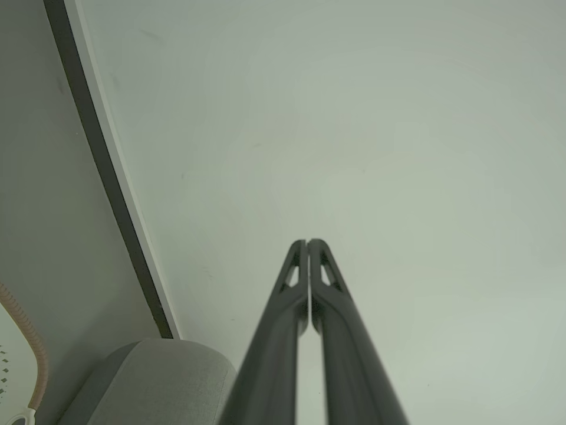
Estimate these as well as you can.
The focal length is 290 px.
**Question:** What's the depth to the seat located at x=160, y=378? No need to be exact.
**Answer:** 59 centimetres

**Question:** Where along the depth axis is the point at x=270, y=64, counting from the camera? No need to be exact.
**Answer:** 56 centimetres

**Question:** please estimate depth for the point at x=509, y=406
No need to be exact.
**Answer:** 102 centimetres

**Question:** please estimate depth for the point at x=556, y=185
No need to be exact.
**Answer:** 59 centimetres

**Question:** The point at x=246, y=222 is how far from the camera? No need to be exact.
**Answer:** 73 centimetres

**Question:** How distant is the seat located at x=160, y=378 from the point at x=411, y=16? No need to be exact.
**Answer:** 85 centimetres

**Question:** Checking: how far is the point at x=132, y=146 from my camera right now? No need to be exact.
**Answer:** 66 centimetres

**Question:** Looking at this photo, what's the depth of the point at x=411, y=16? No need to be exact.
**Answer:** 50 centimetres

